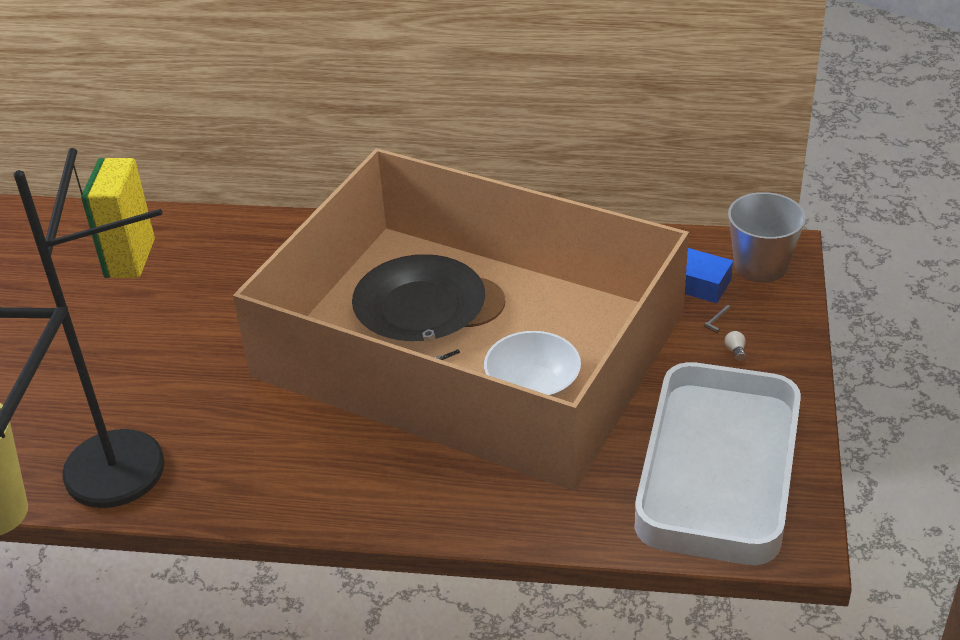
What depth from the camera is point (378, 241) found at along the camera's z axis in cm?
172.2

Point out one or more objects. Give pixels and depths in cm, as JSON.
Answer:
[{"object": "bulb", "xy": [736, 344], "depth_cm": 153.1}, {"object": "plate", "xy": [418, 297], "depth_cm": 162.6}]

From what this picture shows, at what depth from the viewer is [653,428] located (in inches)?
55.99

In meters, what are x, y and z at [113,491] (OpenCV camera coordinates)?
(-0.374, 0.175, 1.414)

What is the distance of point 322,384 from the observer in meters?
1.497

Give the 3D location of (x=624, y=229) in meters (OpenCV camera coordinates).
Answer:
(0.162, -0.102, 1.556)

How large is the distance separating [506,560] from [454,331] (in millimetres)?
313

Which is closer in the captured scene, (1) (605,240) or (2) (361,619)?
(1) (605,240)

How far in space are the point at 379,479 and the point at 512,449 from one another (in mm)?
142

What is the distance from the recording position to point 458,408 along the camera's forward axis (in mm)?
1411

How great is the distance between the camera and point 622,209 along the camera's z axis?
2146mm

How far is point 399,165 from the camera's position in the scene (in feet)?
5.451

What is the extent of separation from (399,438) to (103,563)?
1.181 meters

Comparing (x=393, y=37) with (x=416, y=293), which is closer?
(x=416, y=293)

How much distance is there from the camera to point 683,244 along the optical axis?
1.515 metres

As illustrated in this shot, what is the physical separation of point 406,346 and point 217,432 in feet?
0.769

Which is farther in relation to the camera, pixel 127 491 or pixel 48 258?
pixel 127 491

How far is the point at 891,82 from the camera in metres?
3.507
